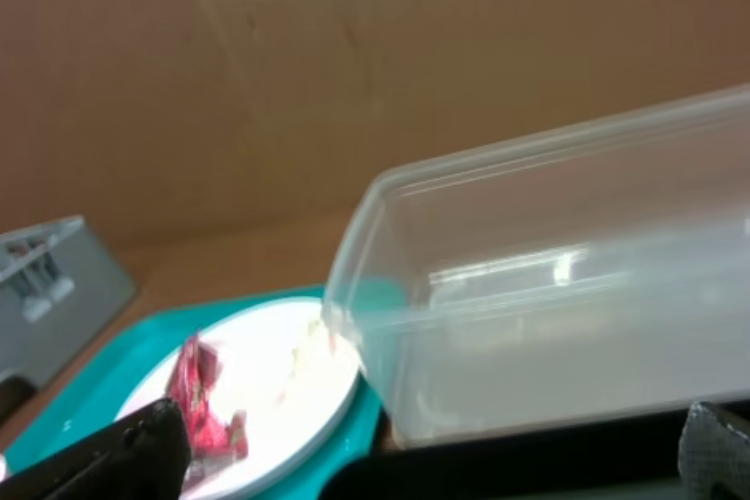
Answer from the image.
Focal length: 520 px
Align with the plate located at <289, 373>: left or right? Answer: left
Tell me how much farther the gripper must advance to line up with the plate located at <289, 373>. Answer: about 0.237 meters
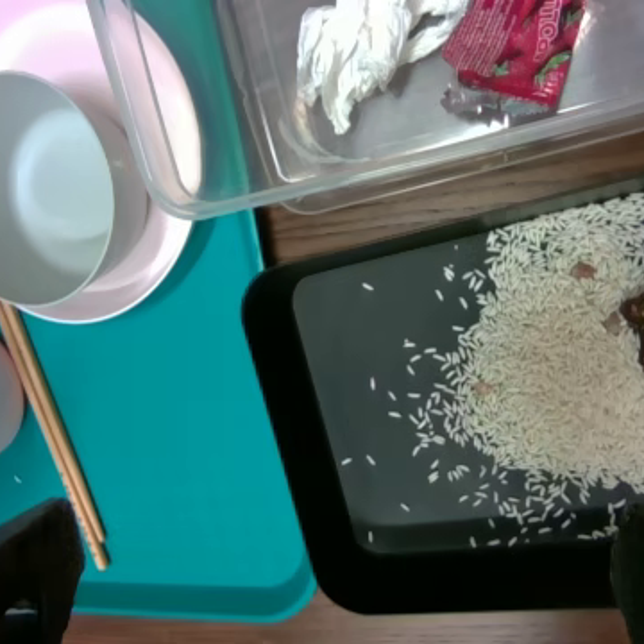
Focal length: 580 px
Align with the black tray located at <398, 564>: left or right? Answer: right
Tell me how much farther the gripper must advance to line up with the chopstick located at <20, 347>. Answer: about 0.264 meters
